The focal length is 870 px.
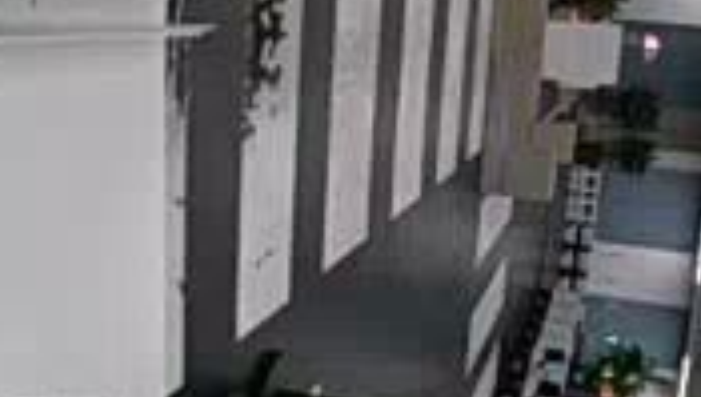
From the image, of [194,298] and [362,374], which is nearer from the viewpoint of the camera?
[194,298]

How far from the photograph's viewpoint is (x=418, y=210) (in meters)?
4.74

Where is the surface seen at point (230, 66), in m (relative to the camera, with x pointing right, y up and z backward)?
(-0.319, 0.361, -2.408)

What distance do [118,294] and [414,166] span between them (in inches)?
155.40

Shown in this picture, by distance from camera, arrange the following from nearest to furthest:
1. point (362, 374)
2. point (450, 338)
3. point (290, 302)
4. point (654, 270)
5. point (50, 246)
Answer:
point (50, 246) < point (290, 302) < point (362, 374) < point (450, 338) < point (654, 270)

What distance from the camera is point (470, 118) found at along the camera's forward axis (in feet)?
19.22

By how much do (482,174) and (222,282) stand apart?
4.36 meters

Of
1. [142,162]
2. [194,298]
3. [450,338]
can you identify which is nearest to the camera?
[142,162]

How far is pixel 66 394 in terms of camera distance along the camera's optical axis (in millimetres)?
576

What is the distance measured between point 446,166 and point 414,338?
1.08m

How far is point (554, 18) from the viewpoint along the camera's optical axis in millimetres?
8511

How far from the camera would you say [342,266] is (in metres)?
3.61

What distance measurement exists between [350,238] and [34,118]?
3.13 meters

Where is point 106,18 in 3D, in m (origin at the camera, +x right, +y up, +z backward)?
(-0.153, 0.115, -0.566)

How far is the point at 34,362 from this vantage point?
0.54 metres

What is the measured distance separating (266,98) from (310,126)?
389mm

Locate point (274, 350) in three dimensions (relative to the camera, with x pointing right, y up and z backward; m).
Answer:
(-0.247, -0.513, -2.974)

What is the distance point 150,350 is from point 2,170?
0.730ft

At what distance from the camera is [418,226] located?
4784mm

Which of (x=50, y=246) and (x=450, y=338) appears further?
(x=450, y=338)

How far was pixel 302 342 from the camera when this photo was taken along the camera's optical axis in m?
3.23

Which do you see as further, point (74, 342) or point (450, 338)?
point (450, 338)

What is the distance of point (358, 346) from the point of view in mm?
3981
